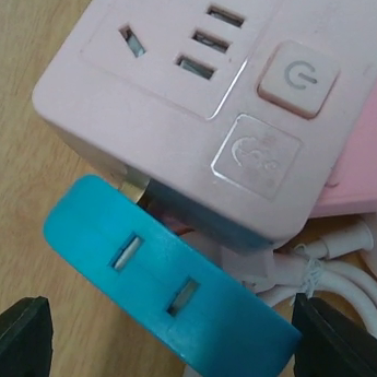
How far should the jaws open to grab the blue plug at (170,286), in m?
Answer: 0.017 metres.
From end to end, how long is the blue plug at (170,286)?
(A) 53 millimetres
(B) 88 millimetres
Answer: (A)
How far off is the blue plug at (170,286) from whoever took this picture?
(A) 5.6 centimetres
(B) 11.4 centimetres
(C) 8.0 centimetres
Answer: (C)
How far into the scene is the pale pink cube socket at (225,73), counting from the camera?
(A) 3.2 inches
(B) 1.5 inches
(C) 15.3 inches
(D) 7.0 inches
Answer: (A)
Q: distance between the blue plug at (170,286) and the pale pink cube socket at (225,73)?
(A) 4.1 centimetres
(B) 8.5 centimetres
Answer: (A)
